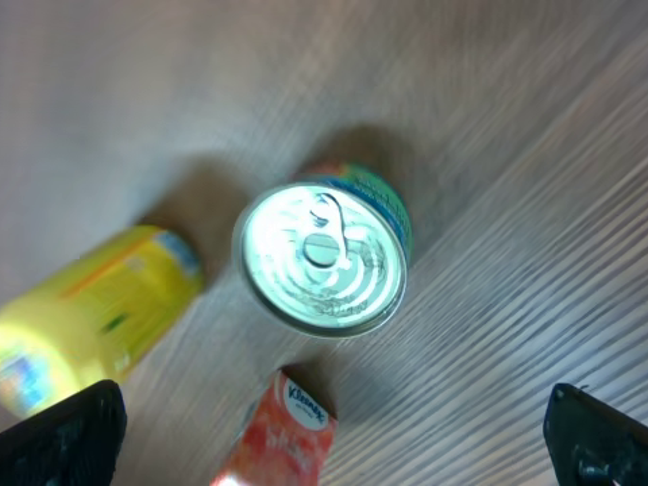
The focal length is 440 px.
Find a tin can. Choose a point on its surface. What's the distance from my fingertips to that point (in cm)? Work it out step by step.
Where the fingertips would meet: pixel (333, 402), depth ≈ 9.5 cm
Tin can: pixel (66, 338), depth ≈ 16.9 cm
Ahead = object depth − fingertip depth = 16.9 − 9.5 = 7.4 cm
Right of the fingertips ≈ -10.4 cm
Down from the fingertips ≈ 0.3 cm
Straight-line distance = √(ahead² + right² + down²) = √(7.4² + (-10.4)² + 0.3²) = 12.8 cm
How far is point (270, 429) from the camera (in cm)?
23.5
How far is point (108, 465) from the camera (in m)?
0.09
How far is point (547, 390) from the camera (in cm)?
22.2
